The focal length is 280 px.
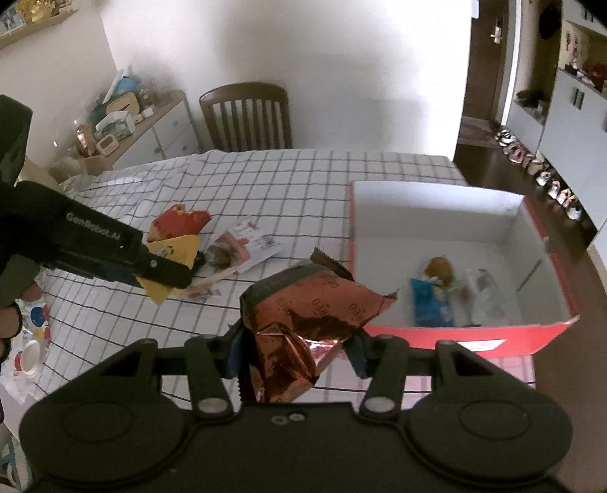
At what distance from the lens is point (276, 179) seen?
55.5 centimetres

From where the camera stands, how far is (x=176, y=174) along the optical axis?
0.606 metres

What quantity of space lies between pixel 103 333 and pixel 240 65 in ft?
3.638

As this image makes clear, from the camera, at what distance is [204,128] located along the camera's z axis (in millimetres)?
1211

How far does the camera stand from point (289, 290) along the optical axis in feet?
0.381

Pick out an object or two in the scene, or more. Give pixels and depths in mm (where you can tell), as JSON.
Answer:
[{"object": "clear wrapper", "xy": [486, 296]}, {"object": "blue packet", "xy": [431, 303], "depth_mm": 302}, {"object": "wooden chair", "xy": [247, 114], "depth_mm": 1124}, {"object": "red box", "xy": [546, 334]}, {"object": "checked tablecloth", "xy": [288, 182], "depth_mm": 543}, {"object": "copper Oreo packet", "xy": [304, 326], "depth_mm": 109}]

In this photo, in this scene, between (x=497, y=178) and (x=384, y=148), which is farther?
(x=497, y=178)

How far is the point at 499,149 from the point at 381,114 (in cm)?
169.0

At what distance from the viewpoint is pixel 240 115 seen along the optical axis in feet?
3.730

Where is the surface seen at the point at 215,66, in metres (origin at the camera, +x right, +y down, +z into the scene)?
(-0.352, -0.825, 0.970)

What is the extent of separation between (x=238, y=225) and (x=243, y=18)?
0.967m

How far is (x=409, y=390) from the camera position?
278 millimetres

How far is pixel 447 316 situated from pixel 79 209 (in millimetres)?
350

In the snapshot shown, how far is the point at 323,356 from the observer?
0.110 m

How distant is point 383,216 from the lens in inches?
15.43

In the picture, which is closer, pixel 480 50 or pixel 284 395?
pixel 284 395

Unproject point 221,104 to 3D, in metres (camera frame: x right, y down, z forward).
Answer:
(-0.341, -0.691, 1.100)

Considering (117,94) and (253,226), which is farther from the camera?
(117,94)
